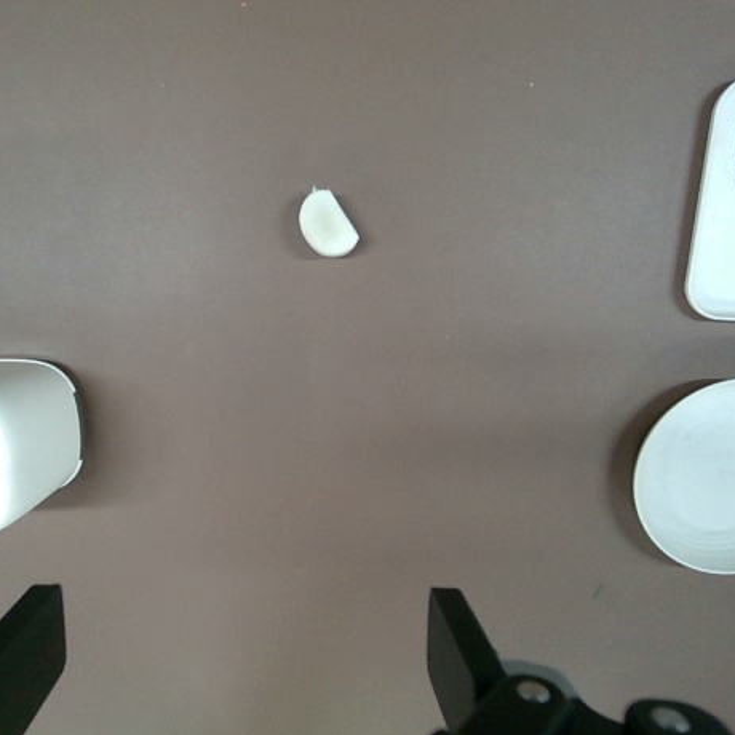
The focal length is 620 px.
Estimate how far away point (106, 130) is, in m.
0.593
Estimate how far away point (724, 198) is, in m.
0.582
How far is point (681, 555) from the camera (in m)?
0.625
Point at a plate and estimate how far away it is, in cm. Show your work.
Location: (715, 476)
Edges: (711, 384), (711, 572)
Apparent size = 572 - 384 = 188 px
Actual size: about 19.4 cm
Distance from the camera = focal length * actual size / apparent size = 620 * 19.4 / 188 = 64.0 cm
